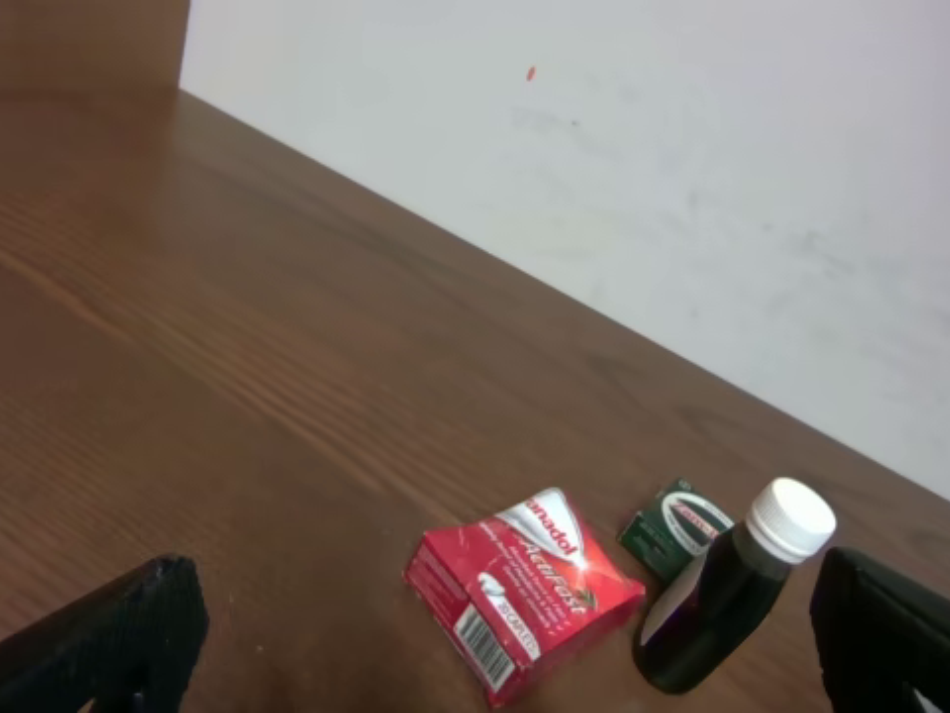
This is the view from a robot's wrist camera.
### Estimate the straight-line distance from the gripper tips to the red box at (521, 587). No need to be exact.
about 0.19 m

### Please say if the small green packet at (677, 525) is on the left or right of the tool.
right

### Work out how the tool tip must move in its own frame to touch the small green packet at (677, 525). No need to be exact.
0.10 m right, 0.17 m down, 0.21 m forward

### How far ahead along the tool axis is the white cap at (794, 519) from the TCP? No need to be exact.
about 0.13 m

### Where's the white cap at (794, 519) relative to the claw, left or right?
right

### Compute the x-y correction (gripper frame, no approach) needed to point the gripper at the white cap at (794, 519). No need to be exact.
0.12 m right, 0.10 m down

